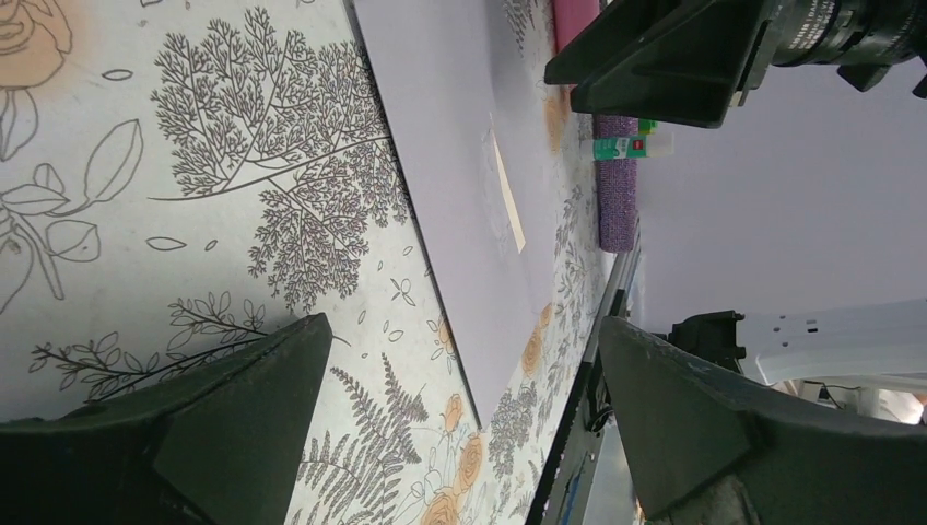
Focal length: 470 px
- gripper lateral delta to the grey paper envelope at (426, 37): 0.6 inches to the left
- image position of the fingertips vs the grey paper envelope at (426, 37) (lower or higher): lower
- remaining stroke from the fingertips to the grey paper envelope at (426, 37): 5.0 inches
